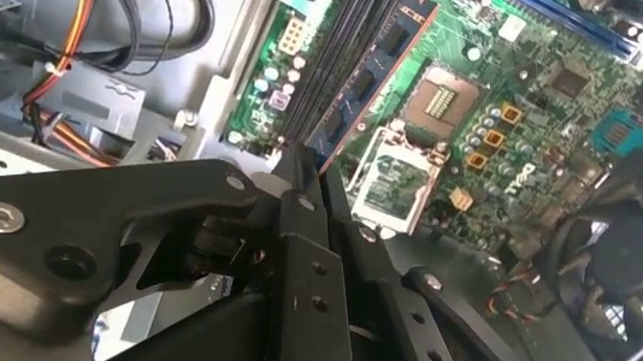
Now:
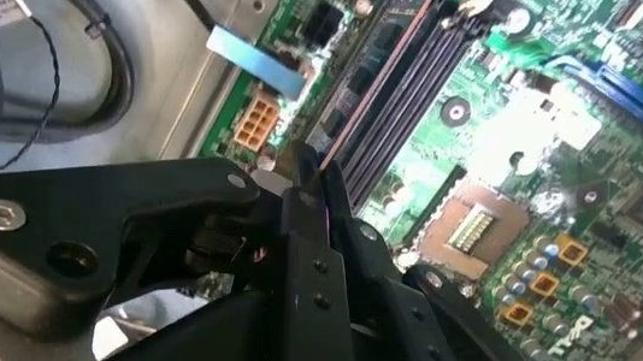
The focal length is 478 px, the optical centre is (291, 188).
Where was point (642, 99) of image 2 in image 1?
[549, 3]
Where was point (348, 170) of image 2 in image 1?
[351, 65]
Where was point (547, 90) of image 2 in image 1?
[480, 1]
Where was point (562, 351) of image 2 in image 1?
[515, 191]
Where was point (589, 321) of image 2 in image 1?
[532, 167]
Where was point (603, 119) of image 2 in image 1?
[527, 18]
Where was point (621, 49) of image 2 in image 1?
out of view
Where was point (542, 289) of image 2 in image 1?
[492, 142]
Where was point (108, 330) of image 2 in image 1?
hidden
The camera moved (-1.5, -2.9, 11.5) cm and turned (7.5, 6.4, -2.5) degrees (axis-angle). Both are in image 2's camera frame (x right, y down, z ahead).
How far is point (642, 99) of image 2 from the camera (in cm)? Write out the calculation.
Same point in image 1: (549, 3)
Lens distortion: small
With the camera's turn undone = (549, 3) rotated by (-7.5, -6.4, 2.5) degrees = (481, 88)
Parallax in x = 481 − 642 = -161 px
Pixels from centre = 481 − 291 = 190 px
Depth = (focal length × move right − pixels from centre × move ahead) ÷ parallax = (478 × (-1.5) − 190 × 11.5) ÷ (-161) = (-717 − 2185) ÷ (-161) = -2902 ÷ (-161) = 18.0 cm
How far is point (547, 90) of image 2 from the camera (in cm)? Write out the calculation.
Same point in image 1: (480, 1)
Lens distortion: small
With the camera's turn undone = (480, 1) rotated by (-7.5, -6.4, 2.5) degrees = (421, 82)
Parallax in x = 421 − 547 = -126 px
Pixels from centre = 421 − 291 = 130 px
Depth = (focal length × move right − pixels from centre × move ahead) ÷ parallax = (478 × (-1.5) − 130 × 11.5) ÷ (-126) = (-717 − 1495) ÷ (-126) = -2212 ÷ (-126) = 17.6 cm
